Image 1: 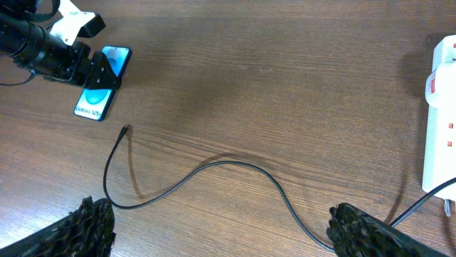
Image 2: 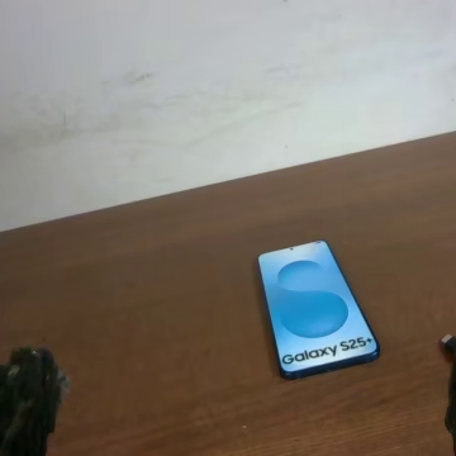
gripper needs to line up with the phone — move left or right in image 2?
right

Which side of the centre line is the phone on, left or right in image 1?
left

